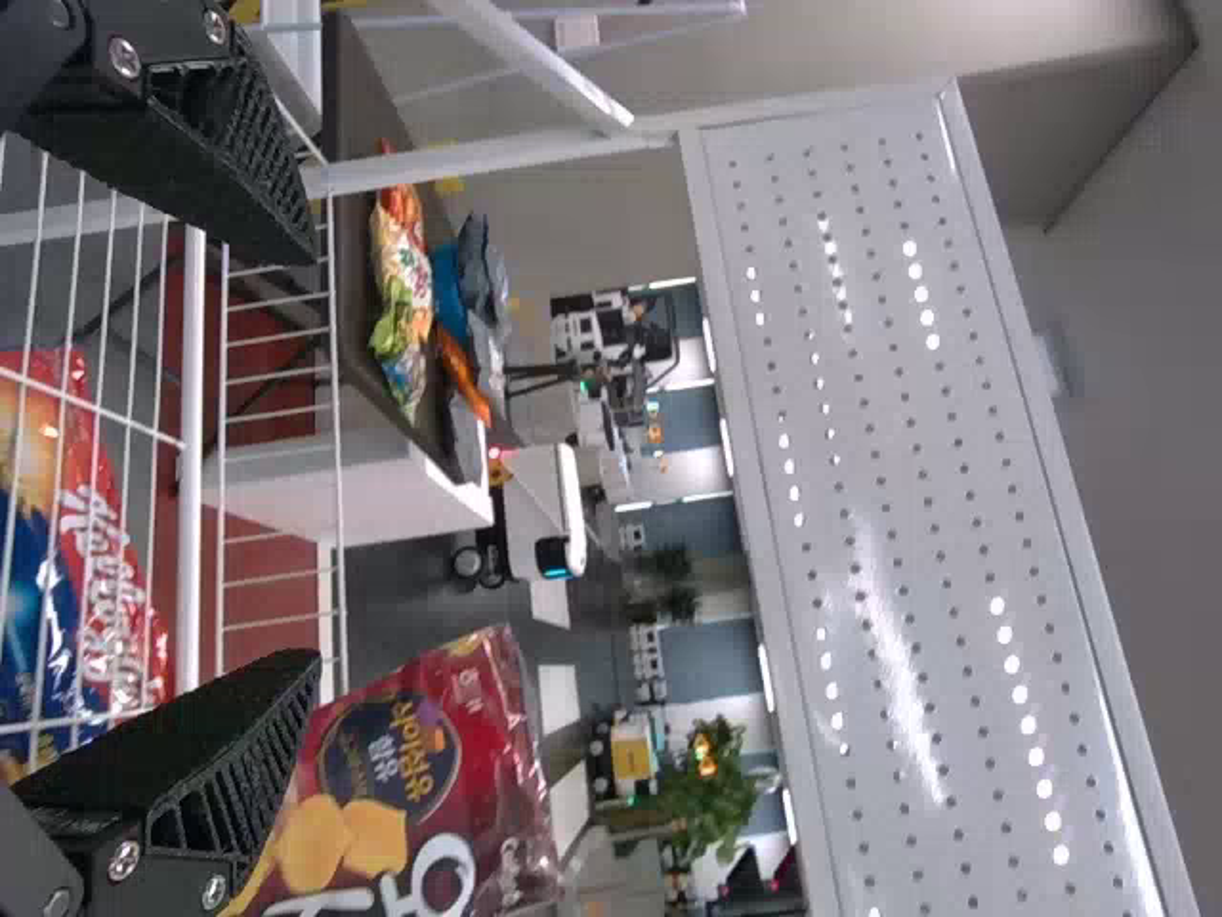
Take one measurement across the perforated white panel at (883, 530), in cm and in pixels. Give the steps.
True span: about 19.0 cm
Opposite edges: (749, 555), (1077, 494)
Span in pixels = sqrt((1077 - 749)^2 + (555 - 494)^2) = 334 px
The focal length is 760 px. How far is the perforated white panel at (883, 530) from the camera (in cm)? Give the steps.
Depth = focal length * true span / span in pixels = 760 * 19.0 / 334 = 43.2 cm
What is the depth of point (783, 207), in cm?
48.1
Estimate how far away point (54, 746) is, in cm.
37.2
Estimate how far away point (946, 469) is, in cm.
43.1
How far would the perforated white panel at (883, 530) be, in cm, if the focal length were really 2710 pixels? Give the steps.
Depth = focal length * true span / span in pixels = 2710 * 19.0 / 334 = 154.2 cm
